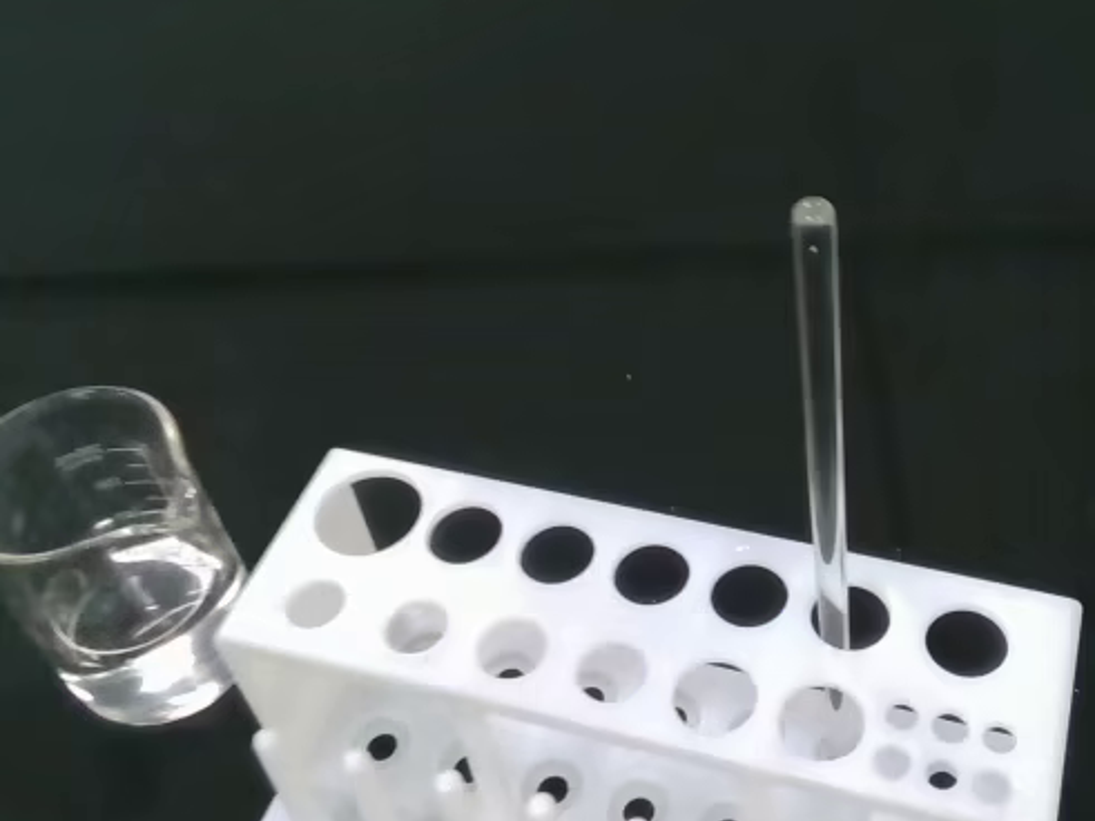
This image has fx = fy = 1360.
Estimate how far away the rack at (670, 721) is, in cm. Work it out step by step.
Physical size ~ 22.8 cm
Edges: (223, 661), (1065, 757)
Size in pixels = sqrt((1065 - 223)**2 + (757 - 661)**2) = 847 px
Depth = focal length * physical size / size in pixels = 1360 * 22.8 / 847 = 36.6 cm
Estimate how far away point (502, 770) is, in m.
0.39
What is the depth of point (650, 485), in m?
0.51
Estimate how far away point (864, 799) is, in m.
0.33
